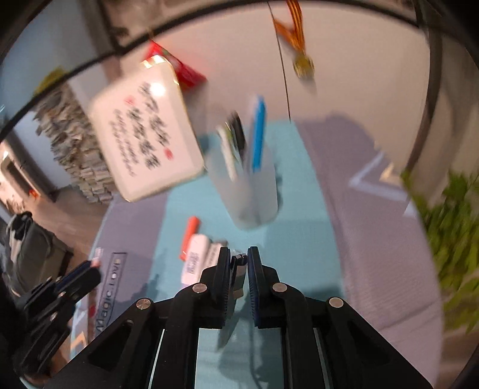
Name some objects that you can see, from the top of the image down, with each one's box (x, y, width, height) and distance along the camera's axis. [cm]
red packet: [145, 40, 61, 52], 41.9 cm
gold medal: [293, 53, 21, 26], 37.7 cm
white calligraphy sign: [90, 57, 114, 144], 29.7 cm
blue pen: [252, 97, 14, 76], 17.8 cm
black pen: [230, 112, 15, 48], 20.0 cm
white pen: [216, 126, 21, 55], 20.6 cm
translucent plastic pen cup: [205, 145, 73, 85], 19.7 cm
white eraser: [181, 234, 29, 51], 22.2 cm

